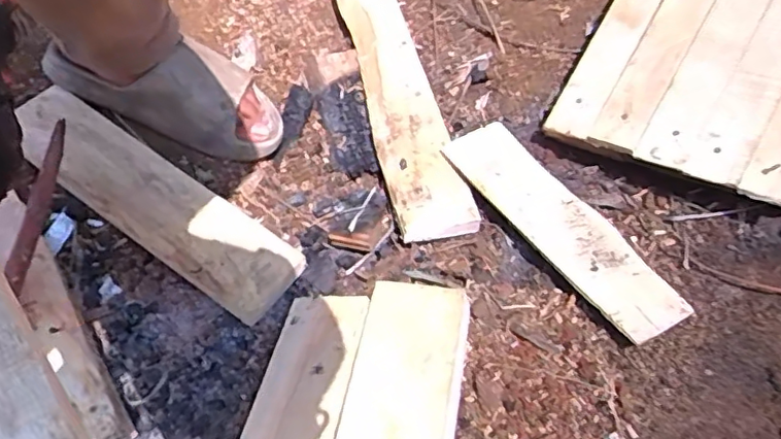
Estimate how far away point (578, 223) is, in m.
0.664
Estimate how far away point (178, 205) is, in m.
0.671
